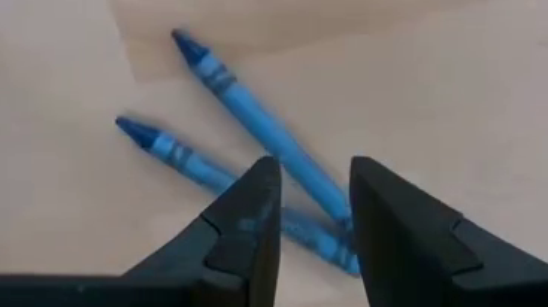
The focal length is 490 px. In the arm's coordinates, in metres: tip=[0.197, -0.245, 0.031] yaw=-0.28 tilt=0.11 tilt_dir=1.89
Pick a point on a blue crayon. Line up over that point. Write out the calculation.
Blue crayon: pixel (156, 140)
Going straight down, the gripper lands at: (318, 115)
Error right in the picture ~ -0.054 m
Error up in the picture ~ -0.008 m
Picture right, in the arm's axes = (cos(yaw), sin(yaw)) = (cos(-0.28), sin(-0.28)) = (0.961, -0.276)
Picture up, in the arm's axes = (-sin(yaw), cos(yaw)) = (0.276, 0.961)
Move = error right * picture right + error up * picture up = -0.054 * (0.961, -0.276) + (-0.008) * (0.276, 0.961) = (-0.054, 0.007) m
New position = tip + move = (0.197, -0.245) + (-0.054, 0.007) = (0.143, -0.238) m
Length of the move = sqrt((-0.054)**2 + 0.007**2) = 0.054 m
Lined up to begin with (within 0.02 m)? 0.054 >= 0.02, so no
